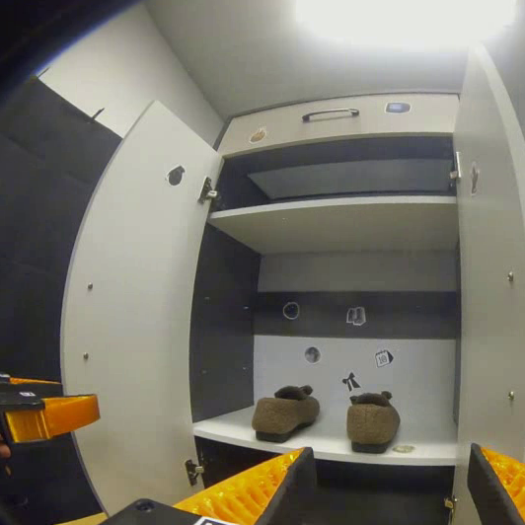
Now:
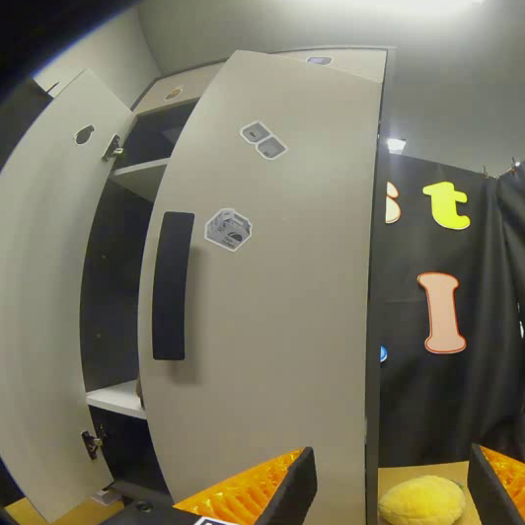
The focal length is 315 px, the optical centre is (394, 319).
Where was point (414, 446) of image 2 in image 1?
hidden
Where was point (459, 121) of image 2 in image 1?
hidden
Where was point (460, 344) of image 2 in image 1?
out of view
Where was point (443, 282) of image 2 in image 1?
hidden
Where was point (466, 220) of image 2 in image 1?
out of view
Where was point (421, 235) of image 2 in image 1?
hidden
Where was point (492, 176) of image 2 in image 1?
out of view
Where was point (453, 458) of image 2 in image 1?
out of view
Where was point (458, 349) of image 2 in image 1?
out of view
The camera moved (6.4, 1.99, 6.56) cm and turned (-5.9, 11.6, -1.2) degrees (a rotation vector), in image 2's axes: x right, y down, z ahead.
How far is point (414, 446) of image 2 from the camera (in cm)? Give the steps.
In image 1: hidden, so can't triangulate
Estimated depth ≈ 113.0 cm
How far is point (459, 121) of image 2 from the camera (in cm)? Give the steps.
In image 1: hidden, so can't triangulate
Estimated depth ≈ 134.6 cm
